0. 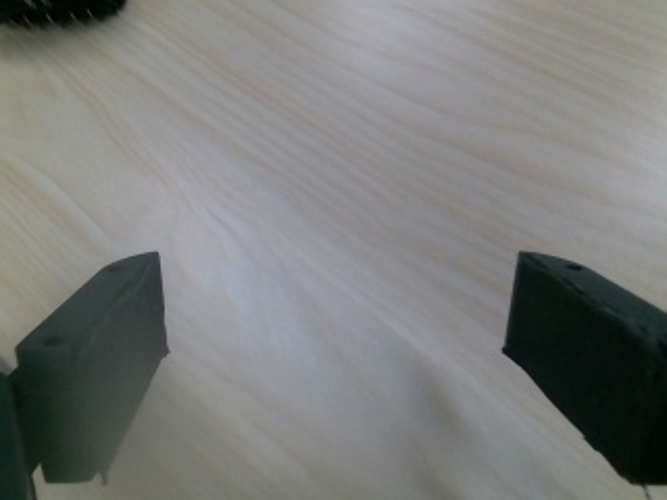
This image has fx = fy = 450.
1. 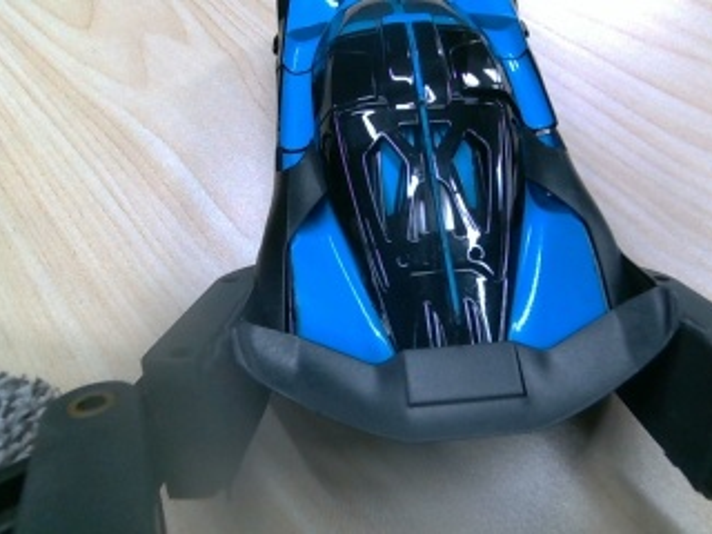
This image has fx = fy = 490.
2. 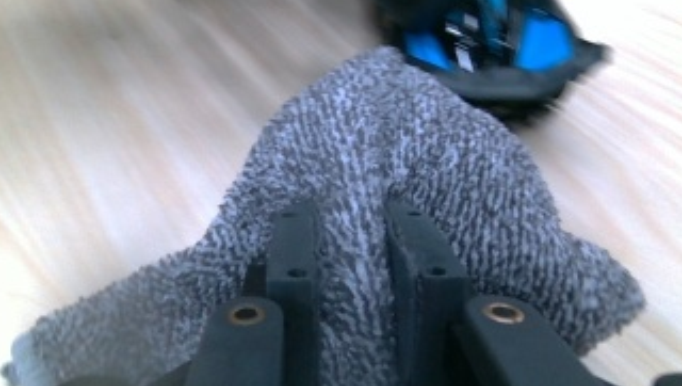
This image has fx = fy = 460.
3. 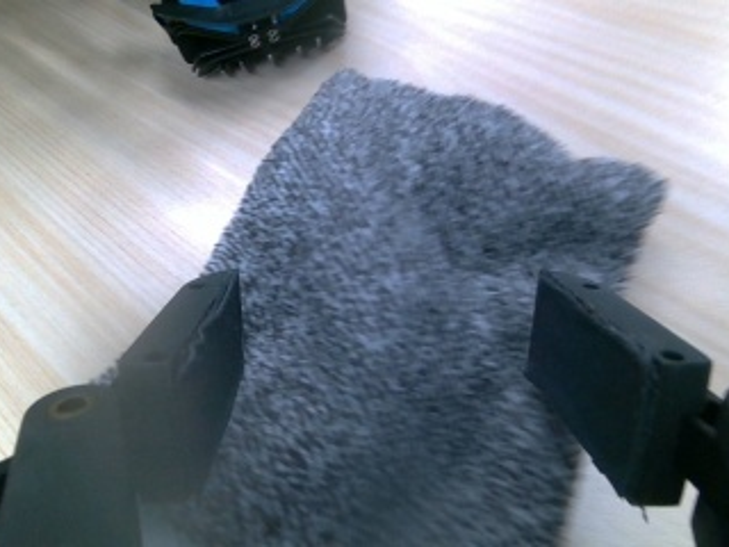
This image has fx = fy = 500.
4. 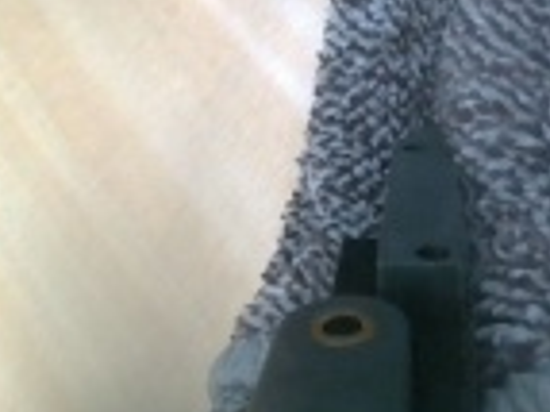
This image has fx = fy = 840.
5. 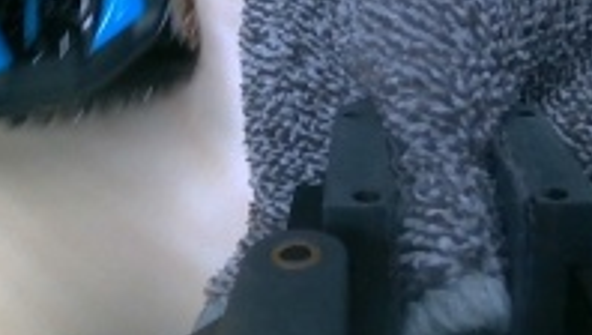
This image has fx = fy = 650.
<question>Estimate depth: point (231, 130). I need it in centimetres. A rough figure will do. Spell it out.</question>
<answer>Eighteen centimetres.</answer>
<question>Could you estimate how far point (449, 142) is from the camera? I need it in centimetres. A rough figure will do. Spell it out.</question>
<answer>Eight centimetres.</answer>
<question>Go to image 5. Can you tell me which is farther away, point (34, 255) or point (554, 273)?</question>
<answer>Point (34, 255).</answer>
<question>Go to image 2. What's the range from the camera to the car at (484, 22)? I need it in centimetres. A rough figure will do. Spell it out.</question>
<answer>Sixteen centimetres.</answer>
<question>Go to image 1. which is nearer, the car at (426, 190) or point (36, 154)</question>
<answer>The car at (426, 190).</answer>
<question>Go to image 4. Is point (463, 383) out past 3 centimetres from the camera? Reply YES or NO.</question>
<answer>YES.</answer>
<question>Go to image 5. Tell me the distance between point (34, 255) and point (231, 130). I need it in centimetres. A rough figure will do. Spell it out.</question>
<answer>Six centimetres.</answer>
